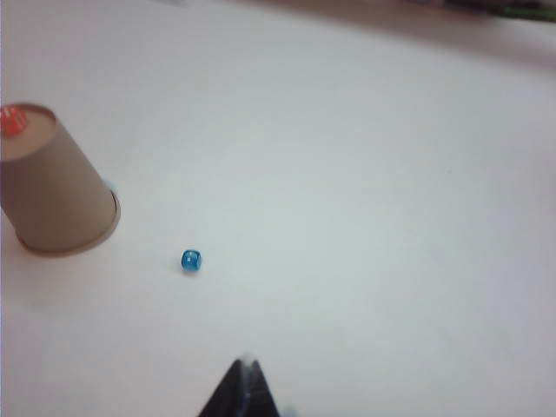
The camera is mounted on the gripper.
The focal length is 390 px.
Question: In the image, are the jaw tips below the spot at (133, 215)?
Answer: Yes.

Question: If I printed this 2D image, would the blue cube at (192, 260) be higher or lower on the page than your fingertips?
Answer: The blue cube at (192, 260) is higher in the 2D image.

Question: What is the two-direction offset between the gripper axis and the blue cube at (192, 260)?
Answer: The alignment correction needed for the blue cube at (192, 260) in the gripper's own frame is 6.0 centimeters to the left and 10.0 centimeters down.

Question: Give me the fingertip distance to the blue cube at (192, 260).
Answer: Measured at the fingertips, my distance to the blue cube at (192, 260) is 19.7 centimeters.

